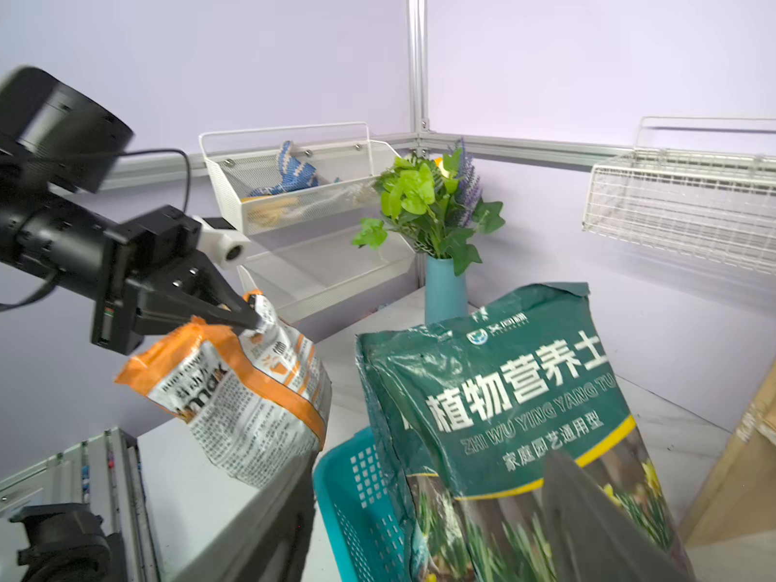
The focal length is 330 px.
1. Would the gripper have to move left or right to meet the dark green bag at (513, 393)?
Right.
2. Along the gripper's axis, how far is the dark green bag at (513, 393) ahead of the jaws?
14.5 cm.
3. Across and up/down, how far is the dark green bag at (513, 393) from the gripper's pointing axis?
7.3 cm to the right, 11.0 cm down.
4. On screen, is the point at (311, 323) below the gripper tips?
No.
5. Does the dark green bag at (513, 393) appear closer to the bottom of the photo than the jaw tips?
No.
